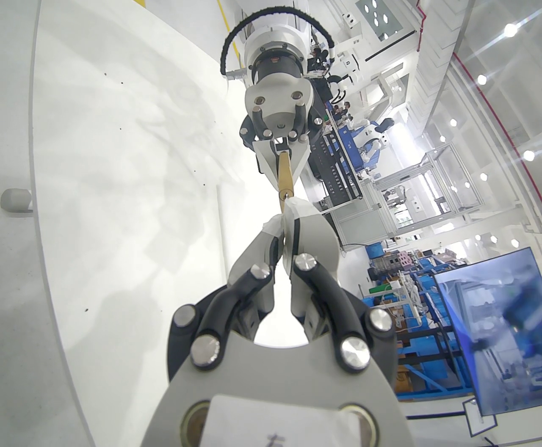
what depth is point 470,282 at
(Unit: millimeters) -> 1664 millimeters
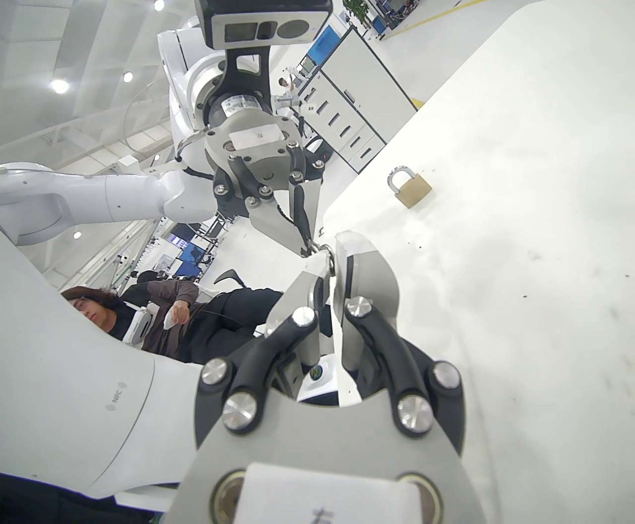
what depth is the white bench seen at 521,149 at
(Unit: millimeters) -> 251 millimeters
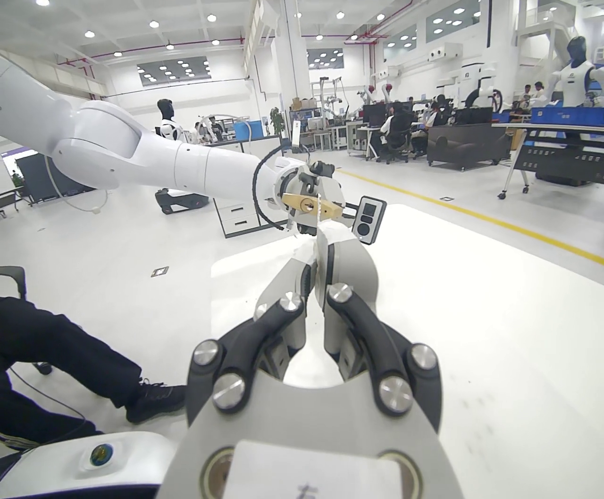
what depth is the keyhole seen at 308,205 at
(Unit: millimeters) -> 276 millimeters
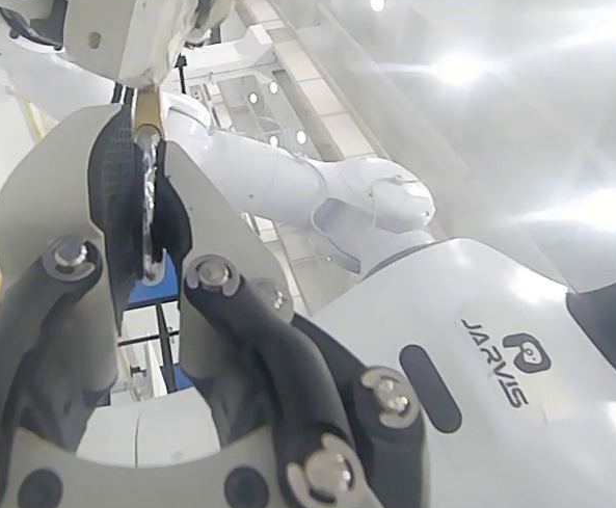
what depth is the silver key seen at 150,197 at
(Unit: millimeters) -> 116 millimeters
